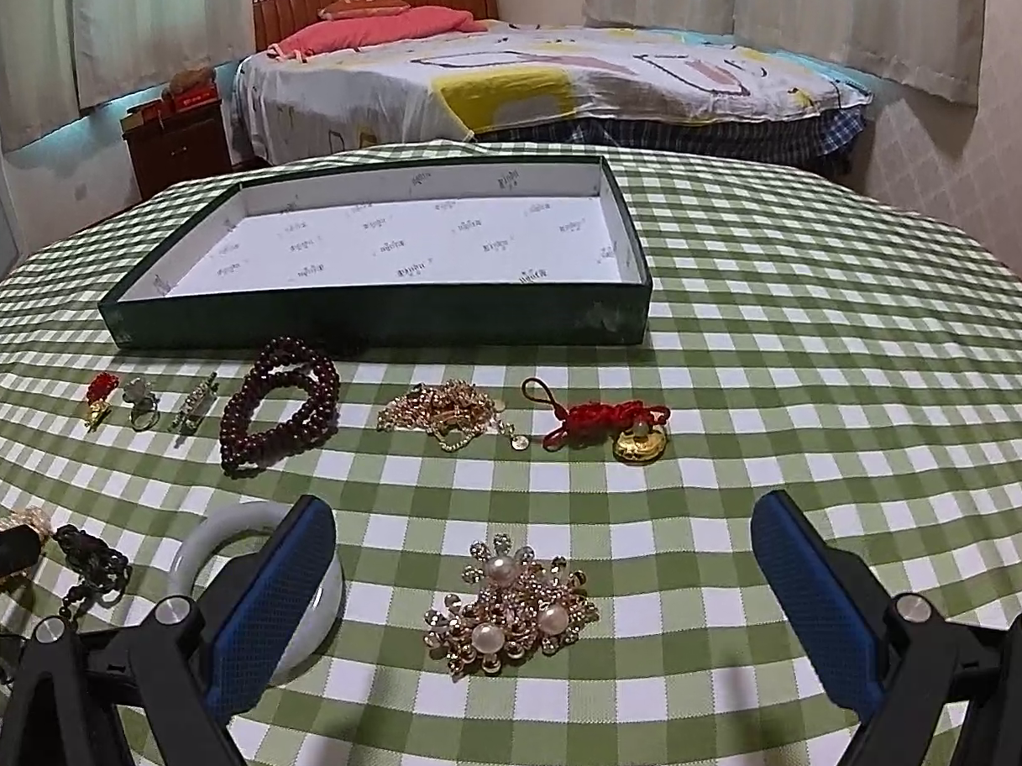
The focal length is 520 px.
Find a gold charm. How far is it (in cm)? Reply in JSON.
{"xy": [636, 448], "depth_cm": 19.5}
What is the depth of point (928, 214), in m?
1.25
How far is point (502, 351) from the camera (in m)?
0.25
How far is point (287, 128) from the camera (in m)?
1.22
